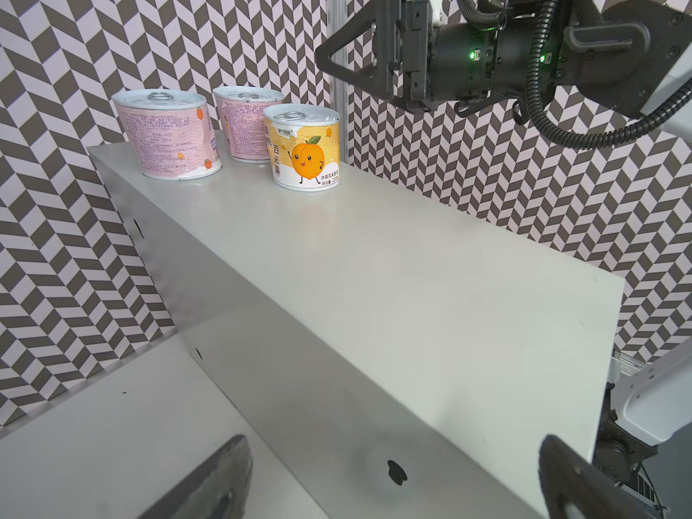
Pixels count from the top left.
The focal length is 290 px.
Order the point at x=687, y=468 and the point at x=443, y=259 by distance to the camera: which is closest?
Answer:
the point at x=443, y=259
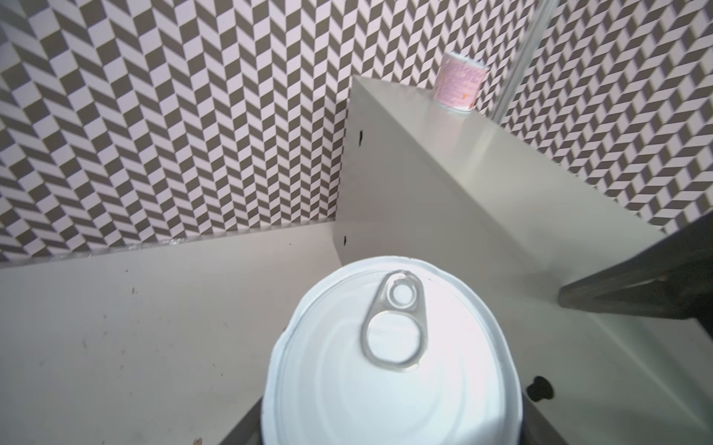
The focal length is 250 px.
Order the point at x=477, y=266 and the point at x=106, y=156 by distance to the camera: which is closest?
Answer:
the point at x=477, y=266
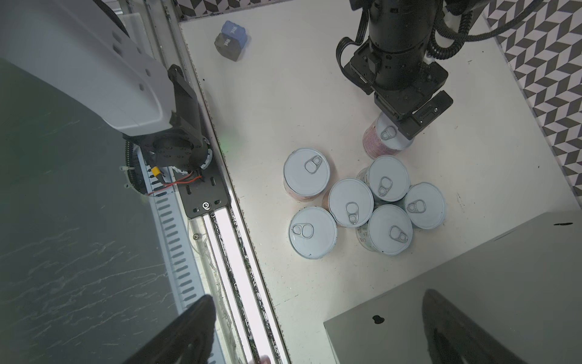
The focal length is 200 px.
Order the point at x=385, y=44 and the point at x=325, y=149 by distance to the camera: which is closest?
Answer:
the point at x=385, y=44
